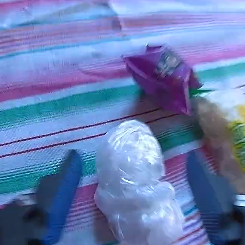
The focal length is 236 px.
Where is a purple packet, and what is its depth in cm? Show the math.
Location: (161, 76)
Endpoints: (139, 53), (190, 101)
Size in the image = sqrt((190 - 139)^2 + (101 - 53)^2) = 70 px
True size: about 4.5 cm
Distance from the camera = focal length * true size / size in the image = 236 * 4.5 / 70 = 15.2 cm
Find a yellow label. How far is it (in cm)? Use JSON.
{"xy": [237, 142], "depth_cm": 14.7}
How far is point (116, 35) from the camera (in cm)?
19.8
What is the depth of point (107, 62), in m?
0.18
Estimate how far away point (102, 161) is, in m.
0.12
